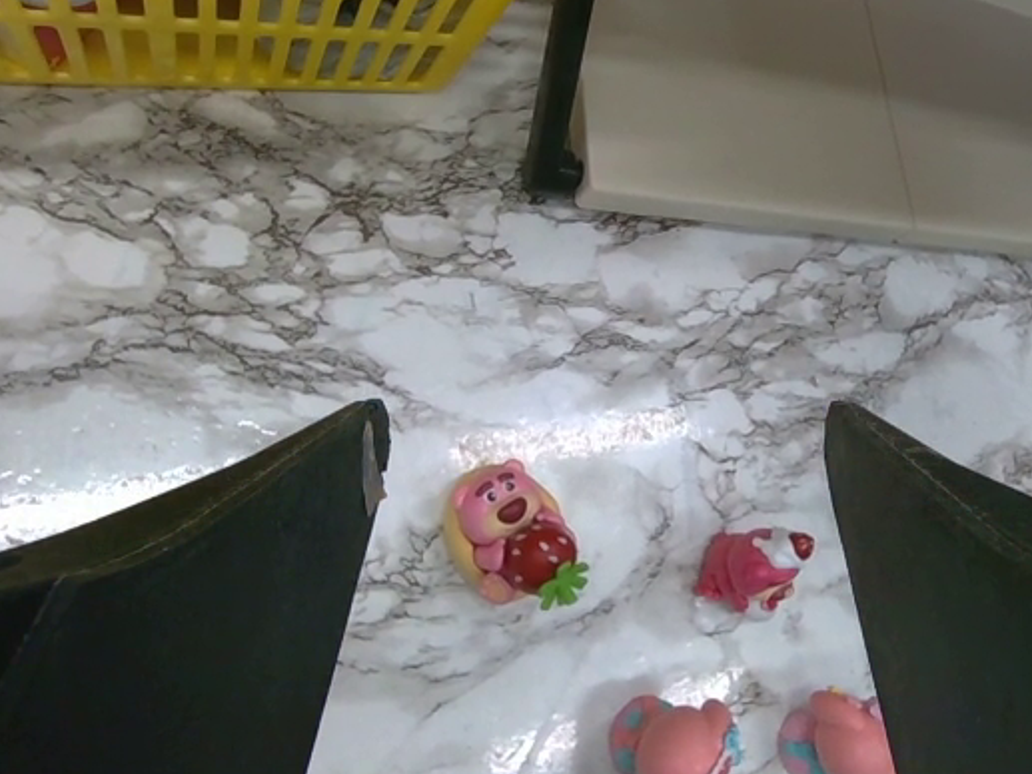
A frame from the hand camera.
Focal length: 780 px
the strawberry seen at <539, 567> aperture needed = 3.0 cm
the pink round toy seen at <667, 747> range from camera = 33.2 cm
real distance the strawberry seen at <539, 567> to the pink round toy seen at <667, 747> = 9.7 cm
